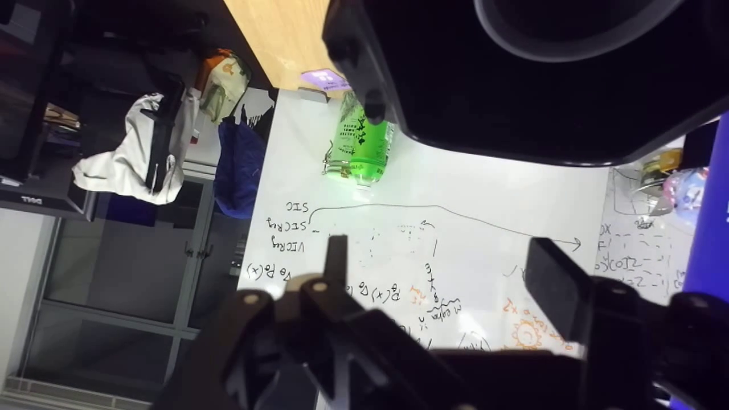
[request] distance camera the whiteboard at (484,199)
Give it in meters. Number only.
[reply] 0.86
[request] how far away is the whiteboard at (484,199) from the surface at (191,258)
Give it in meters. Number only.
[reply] 2.62
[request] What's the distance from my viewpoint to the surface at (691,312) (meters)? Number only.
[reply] 0.11
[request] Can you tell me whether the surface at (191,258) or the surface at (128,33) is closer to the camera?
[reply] surface at (128,33)
